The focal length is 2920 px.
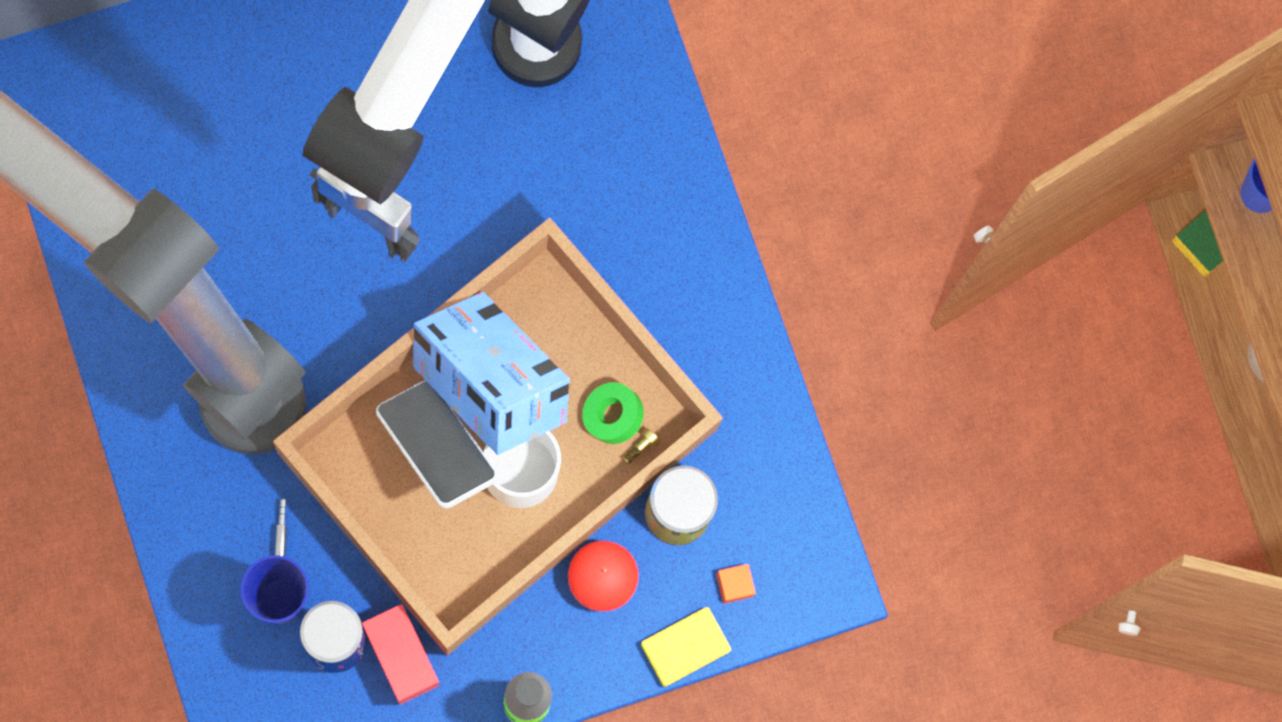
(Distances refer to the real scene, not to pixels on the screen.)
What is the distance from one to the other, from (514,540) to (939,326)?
1097 millimetres

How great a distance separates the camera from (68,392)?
13.531 feet

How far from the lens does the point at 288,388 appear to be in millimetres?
3172

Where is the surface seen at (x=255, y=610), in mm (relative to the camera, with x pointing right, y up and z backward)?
(-422, -273, -3200)

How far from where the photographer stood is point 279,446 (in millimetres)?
3230

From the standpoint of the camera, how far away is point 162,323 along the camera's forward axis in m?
2.967

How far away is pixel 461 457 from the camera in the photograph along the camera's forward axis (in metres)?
3.222

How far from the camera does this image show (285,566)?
10.531 ft

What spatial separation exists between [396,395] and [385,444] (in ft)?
0.191

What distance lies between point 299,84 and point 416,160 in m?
0.163

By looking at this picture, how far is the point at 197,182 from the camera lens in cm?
336.3

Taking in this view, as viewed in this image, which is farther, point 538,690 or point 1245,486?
point 1245,486

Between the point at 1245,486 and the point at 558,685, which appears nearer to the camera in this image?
the point at 558,685

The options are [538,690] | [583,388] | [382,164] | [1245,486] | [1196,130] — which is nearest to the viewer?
[382,164]

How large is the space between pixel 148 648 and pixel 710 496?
3.818ft

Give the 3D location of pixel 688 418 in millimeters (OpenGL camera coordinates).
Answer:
(54, -65, -3337)

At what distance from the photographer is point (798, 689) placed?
4099 mm
